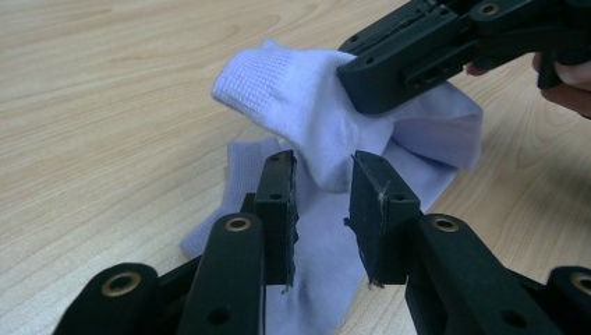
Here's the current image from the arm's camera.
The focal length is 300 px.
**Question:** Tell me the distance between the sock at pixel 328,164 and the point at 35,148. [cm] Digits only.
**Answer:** 14.6

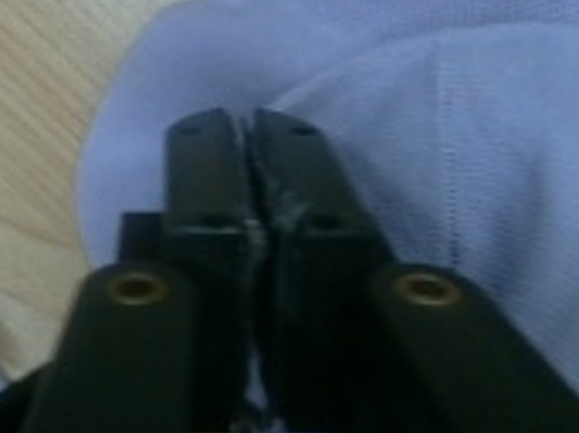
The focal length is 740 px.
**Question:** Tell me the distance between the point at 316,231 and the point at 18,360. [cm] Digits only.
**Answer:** 6.0

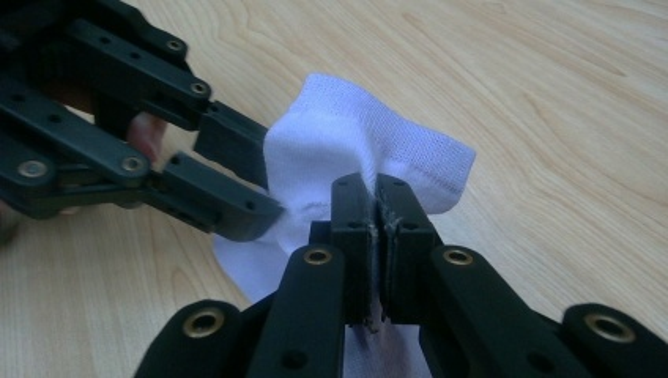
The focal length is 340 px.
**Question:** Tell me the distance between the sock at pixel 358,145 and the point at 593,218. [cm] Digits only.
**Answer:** 13.8

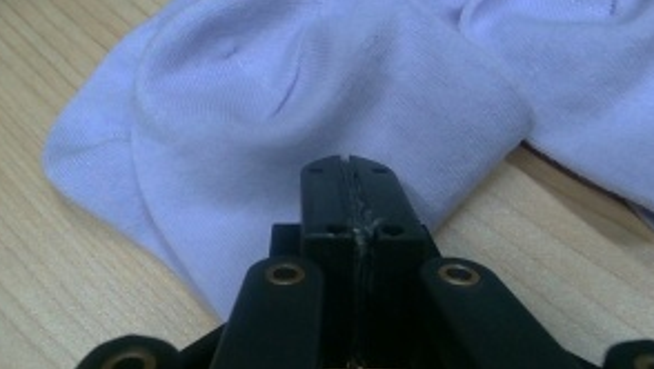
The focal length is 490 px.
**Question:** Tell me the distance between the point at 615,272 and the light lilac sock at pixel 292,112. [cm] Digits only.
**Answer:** 7.9

